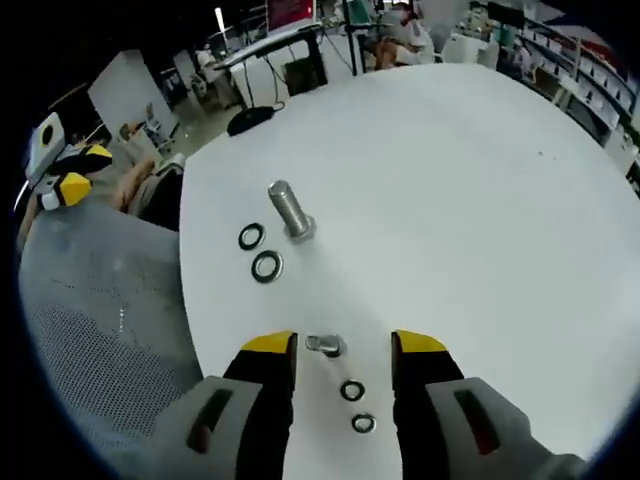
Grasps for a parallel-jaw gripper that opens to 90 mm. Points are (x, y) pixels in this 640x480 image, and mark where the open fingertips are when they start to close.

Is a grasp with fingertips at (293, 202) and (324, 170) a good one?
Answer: No

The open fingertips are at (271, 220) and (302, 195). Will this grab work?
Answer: Yes

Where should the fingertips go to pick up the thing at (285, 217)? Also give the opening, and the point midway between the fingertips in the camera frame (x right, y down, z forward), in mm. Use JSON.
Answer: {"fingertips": [[270, 214], [311, 207]], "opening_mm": 41, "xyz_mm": [-41, -28, 194]}

